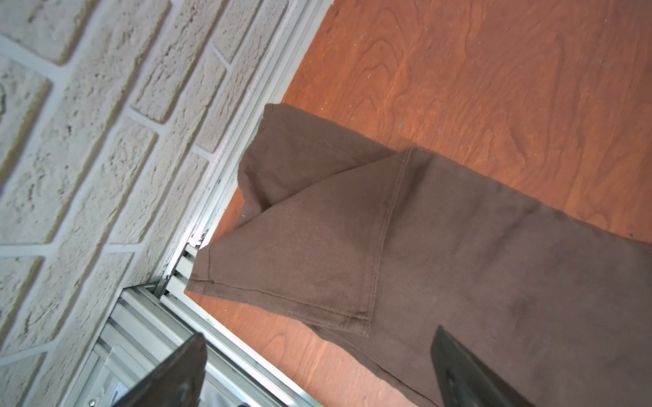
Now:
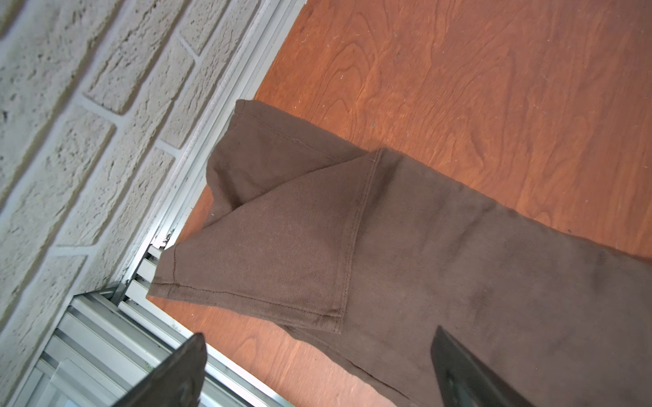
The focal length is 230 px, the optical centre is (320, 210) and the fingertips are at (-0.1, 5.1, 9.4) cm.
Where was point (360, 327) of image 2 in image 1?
[389, 331]
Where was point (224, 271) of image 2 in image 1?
[254, 270]
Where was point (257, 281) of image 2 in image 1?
[285, 281]
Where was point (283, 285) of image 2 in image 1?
[311, 285]
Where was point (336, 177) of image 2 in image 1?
[364, 178]
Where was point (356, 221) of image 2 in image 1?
[384, 223]
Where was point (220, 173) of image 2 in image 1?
[250, 176]
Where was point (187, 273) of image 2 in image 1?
[220, 271]
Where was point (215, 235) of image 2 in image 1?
[246, 235]
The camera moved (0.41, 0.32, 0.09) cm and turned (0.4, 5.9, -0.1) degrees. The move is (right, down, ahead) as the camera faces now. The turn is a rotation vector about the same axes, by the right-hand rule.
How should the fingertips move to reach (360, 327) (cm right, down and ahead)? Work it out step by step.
Same point in image 1: (389, 331)
Lens distortion: small
With the camera's turn undone = (389, 331) rotated by (-0.4, -5.9, 0.1) degrees = (364, 330)
Disparity in x = 364 - 360 = 4 px, too small to triangulate
Depth ≈ 25.0 cm
Right of the camera ≈ 4.4 cm
Down from the camera ≈ 11.9 cm
Offset = (right, down, depth) - fingertips = (4.4, 11.9, 25.0) - (-0.1, 5.1, 9.4) = (4.5, 6.8, 15.6) cm
If I closed now, would that point be between the fingertips? no
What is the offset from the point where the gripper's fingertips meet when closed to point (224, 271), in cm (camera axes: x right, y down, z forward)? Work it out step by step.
Same point in image 1: (254, 270)
Lens distortion: small
With the camera's turn undone = (254, 270) rotated by (-0.4, -5.9, 0.1) degrees = (227, 274)
Disparity in x = 227 - 224 = 3 px, too small to triangulate
Depth ≈ 26.7 cm
Right of the camera ≈ -11.2 cm
Down from the camera ≈ 6.6 cm
Offset = (right, down, depth) - fingertips = (-11.2, 6.6, 26.7) - (-0.1, 5.1, 9.4) = (-11.1, 1.5, 17.3) cm
If I closed now, would that point be between the fingertips? no
